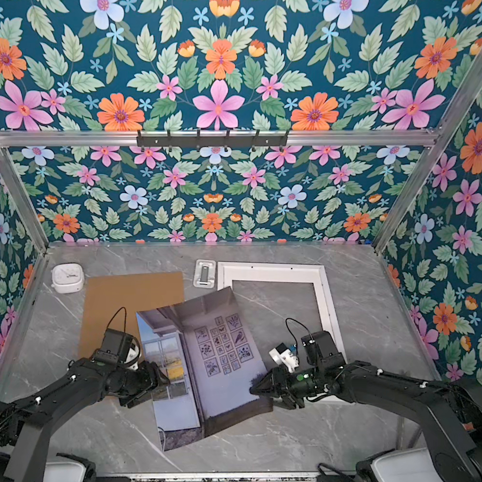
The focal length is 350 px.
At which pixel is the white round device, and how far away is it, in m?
(67, 278), 1.087 m
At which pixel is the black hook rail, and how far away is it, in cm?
(168, 140), 92.9 cm
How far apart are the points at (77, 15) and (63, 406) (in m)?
0.770
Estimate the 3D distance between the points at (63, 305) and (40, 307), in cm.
7.6
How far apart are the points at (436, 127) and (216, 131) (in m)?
0.579
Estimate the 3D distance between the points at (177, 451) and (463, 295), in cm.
80.8
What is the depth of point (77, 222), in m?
1.189
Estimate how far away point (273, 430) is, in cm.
83.8
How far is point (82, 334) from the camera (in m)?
1.003
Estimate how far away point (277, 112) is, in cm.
90.5
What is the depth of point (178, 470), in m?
0.786
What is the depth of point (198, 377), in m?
0.915
